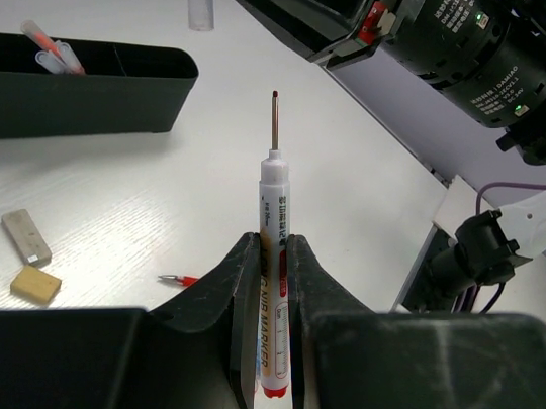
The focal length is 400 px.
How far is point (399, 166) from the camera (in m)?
0.75
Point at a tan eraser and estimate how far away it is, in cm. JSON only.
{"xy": [36, 286], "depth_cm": 33.4}
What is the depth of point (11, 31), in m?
0.48
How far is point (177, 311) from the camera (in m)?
0.08
